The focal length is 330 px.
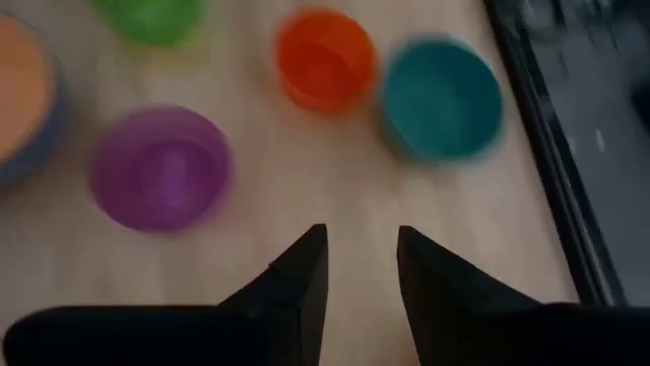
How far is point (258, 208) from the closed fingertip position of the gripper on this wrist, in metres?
0.250

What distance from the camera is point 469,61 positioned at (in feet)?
1.247

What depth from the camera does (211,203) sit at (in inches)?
13.04

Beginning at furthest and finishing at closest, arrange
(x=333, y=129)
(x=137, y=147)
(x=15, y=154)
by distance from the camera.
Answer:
1. (x=333, y=129)
2. (x=137, y=147)
3. (x=15, y=154)

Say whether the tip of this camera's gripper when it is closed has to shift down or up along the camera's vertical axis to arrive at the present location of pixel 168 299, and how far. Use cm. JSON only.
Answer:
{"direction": "down", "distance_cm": 8.9}

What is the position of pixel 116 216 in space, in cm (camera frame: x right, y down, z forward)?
(-19.7, 2.9, 30.4)

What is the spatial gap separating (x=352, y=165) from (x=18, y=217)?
0.325m

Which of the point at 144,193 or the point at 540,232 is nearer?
the point at 144,193

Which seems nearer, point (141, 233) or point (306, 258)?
point (306, 258)

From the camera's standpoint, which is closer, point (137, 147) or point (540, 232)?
point (137, 147)

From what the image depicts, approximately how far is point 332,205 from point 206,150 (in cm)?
14.6

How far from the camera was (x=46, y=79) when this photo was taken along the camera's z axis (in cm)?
28.2

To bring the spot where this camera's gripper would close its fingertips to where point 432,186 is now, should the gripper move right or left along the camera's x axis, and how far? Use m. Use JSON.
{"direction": "right", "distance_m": 0.117}

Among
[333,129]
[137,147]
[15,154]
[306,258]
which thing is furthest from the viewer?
[333,129]

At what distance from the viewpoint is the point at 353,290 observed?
1.145 ft

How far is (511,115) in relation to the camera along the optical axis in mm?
456

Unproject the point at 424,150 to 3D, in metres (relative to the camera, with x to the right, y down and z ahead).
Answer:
(0.103, -0.036, 0.352)

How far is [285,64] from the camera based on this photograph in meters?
0.388

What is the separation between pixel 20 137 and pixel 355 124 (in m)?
0.316

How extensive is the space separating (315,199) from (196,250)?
13.1cm

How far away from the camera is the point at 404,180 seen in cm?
39.3

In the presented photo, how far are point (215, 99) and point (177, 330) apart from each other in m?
0.362

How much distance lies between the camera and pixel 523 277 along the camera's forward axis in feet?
1.317

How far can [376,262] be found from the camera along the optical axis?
1.186ft

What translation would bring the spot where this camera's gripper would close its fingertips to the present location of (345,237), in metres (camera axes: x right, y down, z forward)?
(0.010, 0.039, 0.251)

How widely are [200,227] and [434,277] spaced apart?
11.75 inches

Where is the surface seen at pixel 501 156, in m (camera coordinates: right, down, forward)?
(0.231, -0.038, 0.436)
